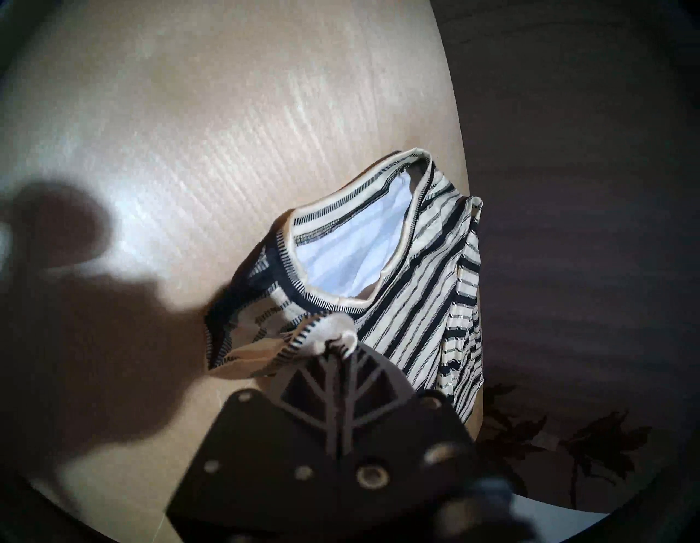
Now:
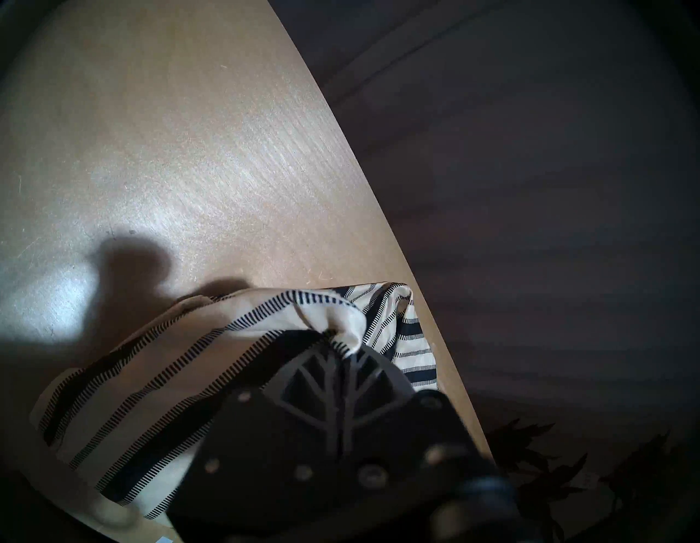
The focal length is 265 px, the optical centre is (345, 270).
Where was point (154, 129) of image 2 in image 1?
[391, 45]
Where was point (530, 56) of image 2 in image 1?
[551, 70]
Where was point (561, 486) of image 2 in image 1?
[524, 442]
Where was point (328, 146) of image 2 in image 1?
[446, 94]
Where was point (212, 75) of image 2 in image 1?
[409, 27]
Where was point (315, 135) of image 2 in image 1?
[442, 84]
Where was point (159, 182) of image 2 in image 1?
[393, 78]
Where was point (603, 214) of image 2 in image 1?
[585, 202]
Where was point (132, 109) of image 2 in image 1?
[383, 27]
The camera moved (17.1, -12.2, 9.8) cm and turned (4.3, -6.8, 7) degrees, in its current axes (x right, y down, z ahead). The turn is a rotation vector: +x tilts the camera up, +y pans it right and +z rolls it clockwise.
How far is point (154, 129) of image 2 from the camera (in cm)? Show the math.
Same point in image 1: (391, 45)
Lens distortion: too large to triangulate
Depth ≈ 15.0 cm
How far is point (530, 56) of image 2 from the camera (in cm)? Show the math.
Same point in image 1: (551, 70)
Lens distortion: too large to triangulate
Depth ≈ 45.2 cm
